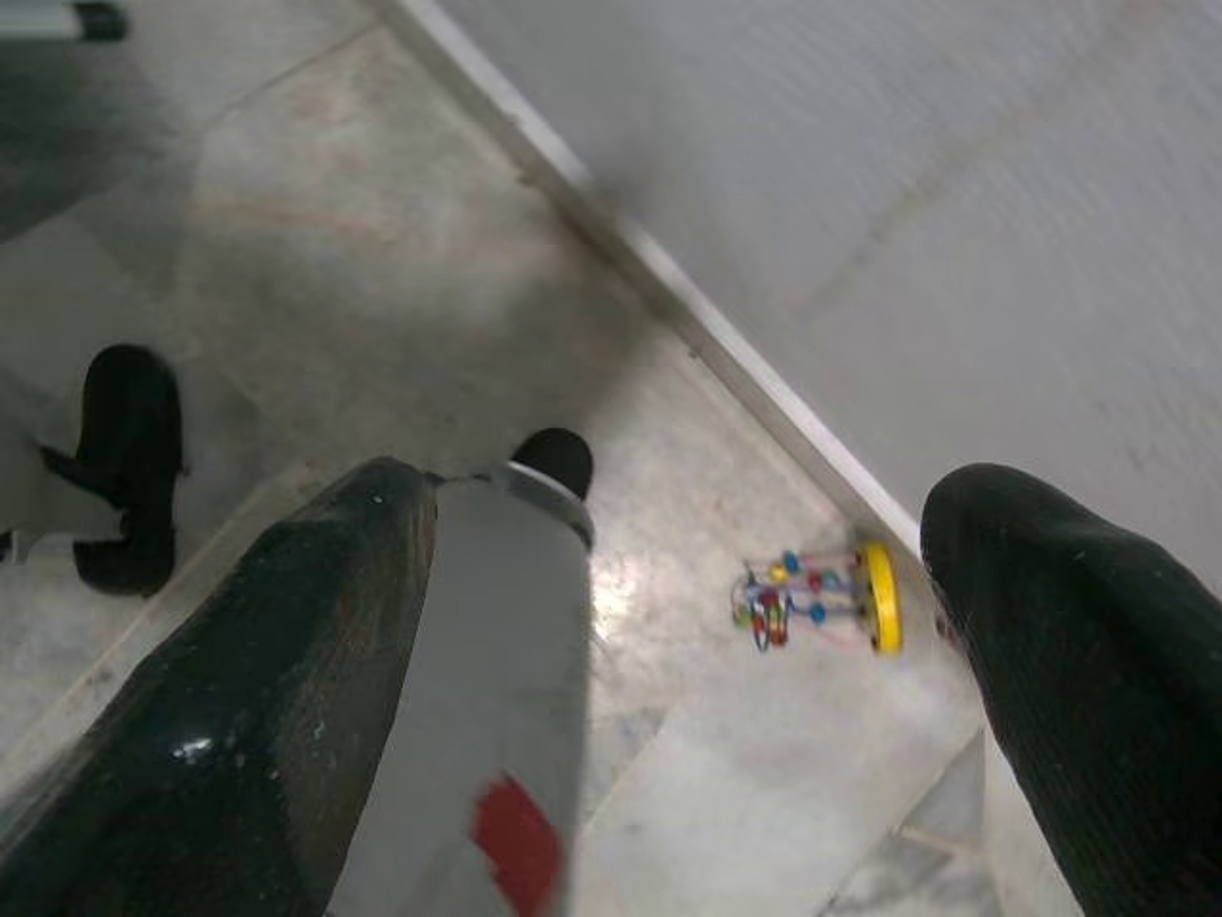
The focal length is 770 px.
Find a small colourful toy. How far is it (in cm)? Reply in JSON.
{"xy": [810, 593], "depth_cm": 64.4}
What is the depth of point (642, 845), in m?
0.644
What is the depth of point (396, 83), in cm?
63.8
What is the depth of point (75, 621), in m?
0.621
